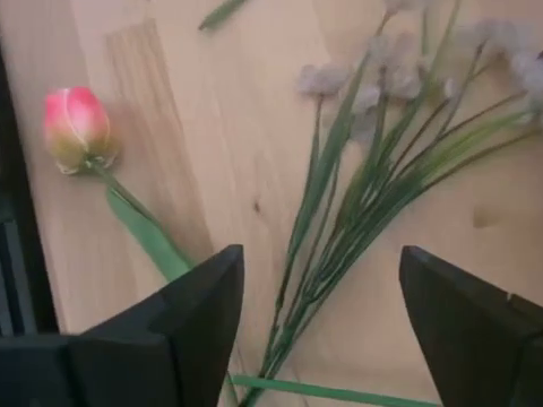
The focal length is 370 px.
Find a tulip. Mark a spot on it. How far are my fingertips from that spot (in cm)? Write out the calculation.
Where the fingertips would meet: pixel (326, 263), depth ≈ 10.9 cm
Tulip: pixel (82, 145), depth ≈ 18.4 cm
Forward = object depth - fingertip depth = 18.4 - 10.9 = 7.5 cm
Right of the fingertips ≈ -11.6 cm
Down from the fingertips ≈ -4.6 cm
Distance = sqrt(forward^2 + right^2 + down^2) = sqrt(7.5^2 + (-11.6)^2 + (-4.6)^2) = 14.6 cm
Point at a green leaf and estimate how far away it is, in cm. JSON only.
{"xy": [303, 389], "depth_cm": 18.3}
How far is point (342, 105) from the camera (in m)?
0.203
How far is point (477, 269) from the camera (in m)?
0.190
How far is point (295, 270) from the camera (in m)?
0.195
